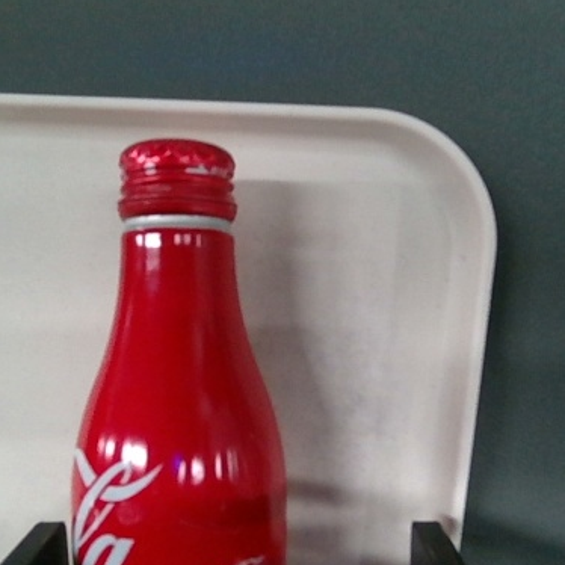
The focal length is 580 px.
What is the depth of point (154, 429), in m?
0.129
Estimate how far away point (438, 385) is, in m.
0.173
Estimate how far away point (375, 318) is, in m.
0.176
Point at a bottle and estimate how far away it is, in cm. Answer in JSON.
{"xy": [182, 484], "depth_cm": 12.7}
